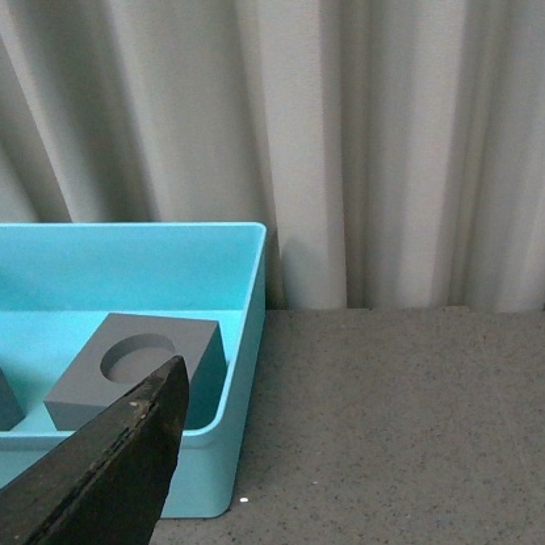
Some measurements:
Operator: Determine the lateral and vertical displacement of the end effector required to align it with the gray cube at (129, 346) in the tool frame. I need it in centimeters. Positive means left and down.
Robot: (17.4, 18.5)
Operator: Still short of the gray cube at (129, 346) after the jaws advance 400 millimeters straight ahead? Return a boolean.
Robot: False
